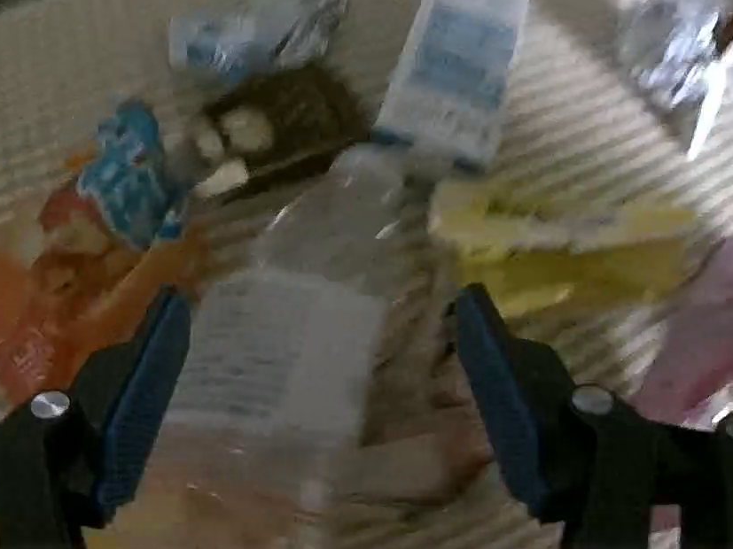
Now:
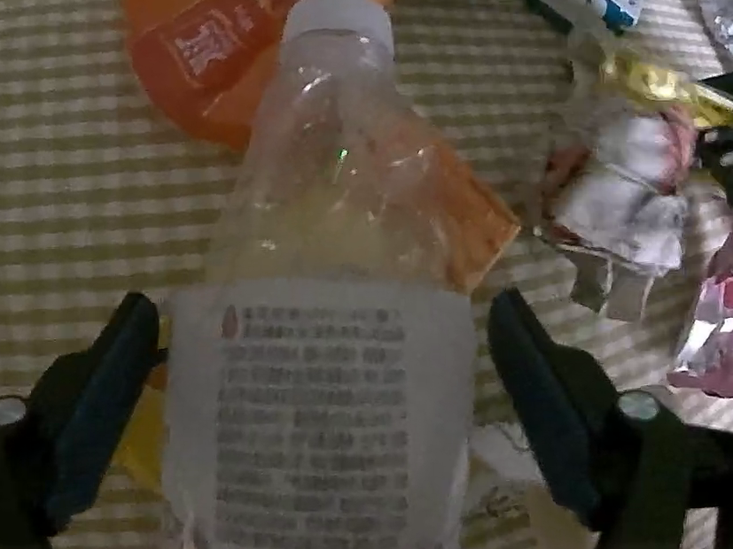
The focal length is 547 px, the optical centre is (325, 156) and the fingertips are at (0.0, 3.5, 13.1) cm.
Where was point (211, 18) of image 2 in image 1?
[31, 334]
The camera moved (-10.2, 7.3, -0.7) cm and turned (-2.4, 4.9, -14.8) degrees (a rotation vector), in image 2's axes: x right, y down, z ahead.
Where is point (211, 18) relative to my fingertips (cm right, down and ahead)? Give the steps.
In image 1: (31, 334)
Lens distortion: too large to triangulate
Estimated depth ≈ 17.3 cm
Right of the camera ≈ -3.7 cm
Down from the camera ≈ -4.6 cm
From the fingertips = (right, down, depth) - fingertips = (-3.7, -4.6, 17.3) - (0.0, 3.5, 13.1) = (-3.7, -8.1, 4.2) cm
Between the fingers? no
